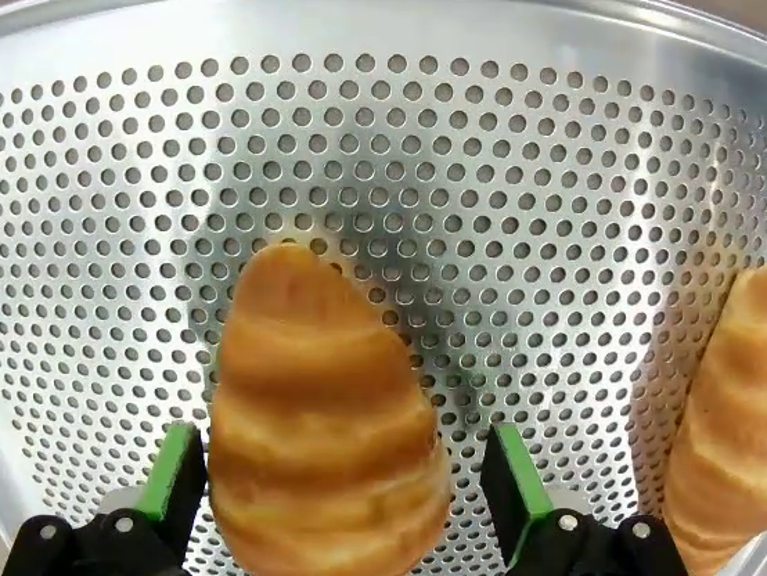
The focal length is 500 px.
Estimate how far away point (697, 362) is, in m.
0.147
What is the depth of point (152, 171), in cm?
13.0
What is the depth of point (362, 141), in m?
0.126
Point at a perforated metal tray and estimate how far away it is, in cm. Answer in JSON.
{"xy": [524, 157], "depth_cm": 12.7}
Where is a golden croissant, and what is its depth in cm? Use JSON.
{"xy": [323, 463], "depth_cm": 11.2}
